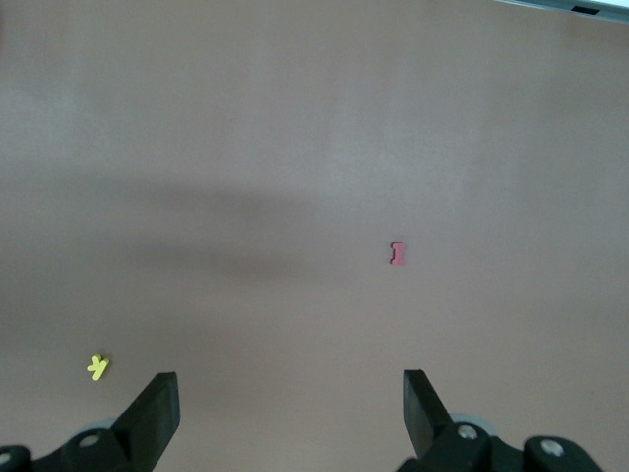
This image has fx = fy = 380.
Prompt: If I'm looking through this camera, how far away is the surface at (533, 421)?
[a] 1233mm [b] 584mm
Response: b

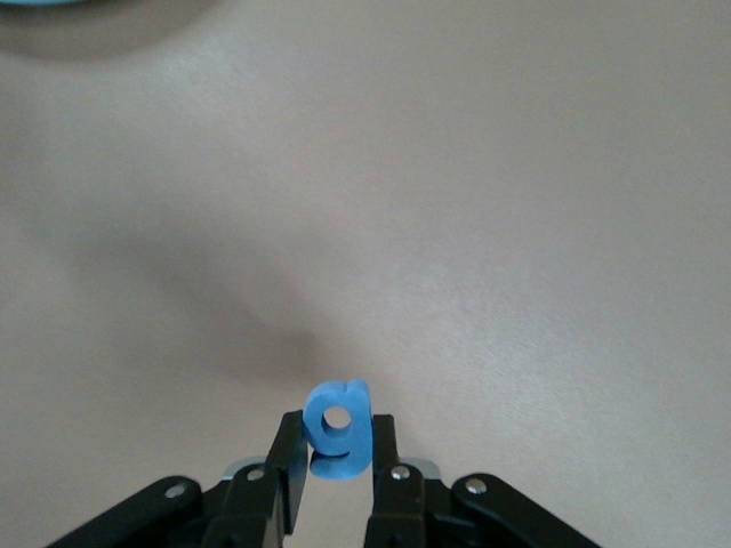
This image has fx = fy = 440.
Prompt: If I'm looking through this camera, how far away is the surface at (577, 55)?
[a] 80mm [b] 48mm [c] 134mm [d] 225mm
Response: d

